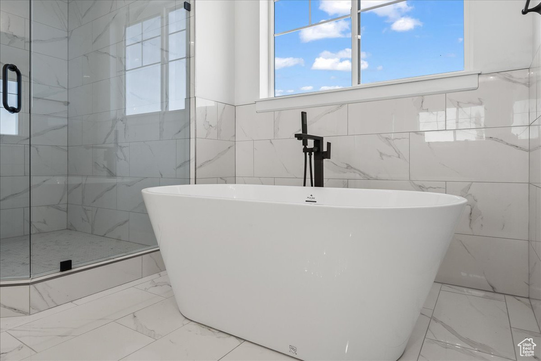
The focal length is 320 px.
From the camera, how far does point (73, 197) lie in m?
2.01

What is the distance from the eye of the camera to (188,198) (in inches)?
52.5

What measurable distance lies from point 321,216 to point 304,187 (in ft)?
3.03

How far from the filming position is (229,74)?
2.72m

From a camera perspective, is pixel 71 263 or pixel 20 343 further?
pixel 71 263

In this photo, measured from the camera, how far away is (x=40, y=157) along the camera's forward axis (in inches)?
71.3

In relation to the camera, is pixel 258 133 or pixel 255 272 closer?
pixel 255 272

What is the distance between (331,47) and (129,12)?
1.47 meters

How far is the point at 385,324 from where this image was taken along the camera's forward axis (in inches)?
42.6

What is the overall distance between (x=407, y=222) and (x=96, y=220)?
195 cm

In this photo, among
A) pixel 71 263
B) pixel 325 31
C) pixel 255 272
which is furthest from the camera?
pixel 325 31

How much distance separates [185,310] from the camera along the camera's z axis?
152 cm

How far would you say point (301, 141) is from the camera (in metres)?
2.38

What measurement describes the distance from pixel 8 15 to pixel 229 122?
156 centimetres

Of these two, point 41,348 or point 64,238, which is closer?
point 41,348

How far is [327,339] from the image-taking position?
1135 mm

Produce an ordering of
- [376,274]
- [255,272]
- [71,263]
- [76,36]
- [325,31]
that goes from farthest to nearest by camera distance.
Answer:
1. [325,31]
2. [76,36]
3. [71,263]
4. [255,272]
5. [376,274]

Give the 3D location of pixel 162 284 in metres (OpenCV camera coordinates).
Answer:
(-0.66, 0.64, 1.99)

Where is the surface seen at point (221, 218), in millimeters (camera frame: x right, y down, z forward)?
(-194, 148, 1262)

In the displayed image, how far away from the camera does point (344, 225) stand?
101 cm

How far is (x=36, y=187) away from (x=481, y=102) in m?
2.55

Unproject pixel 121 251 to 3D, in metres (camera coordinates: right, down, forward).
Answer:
(-0.96, 0.46, 2.08)

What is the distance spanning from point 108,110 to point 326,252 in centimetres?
178
